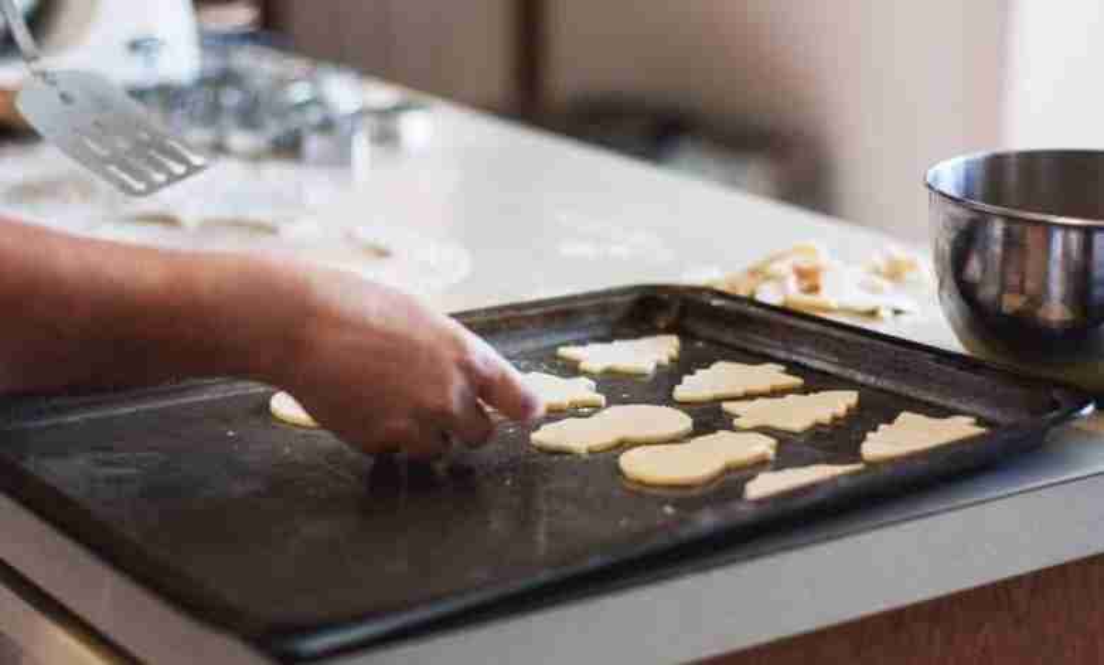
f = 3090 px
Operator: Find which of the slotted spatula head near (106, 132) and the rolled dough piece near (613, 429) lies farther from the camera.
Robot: The slotted spatula head is further away.
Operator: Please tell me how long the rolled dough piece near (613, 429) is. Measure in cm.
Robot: Probably 7.4cm.
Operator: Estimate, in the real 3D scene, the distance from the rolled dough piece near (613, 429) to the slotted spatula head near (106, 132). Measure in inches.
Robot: Somewhere around 20.5in.
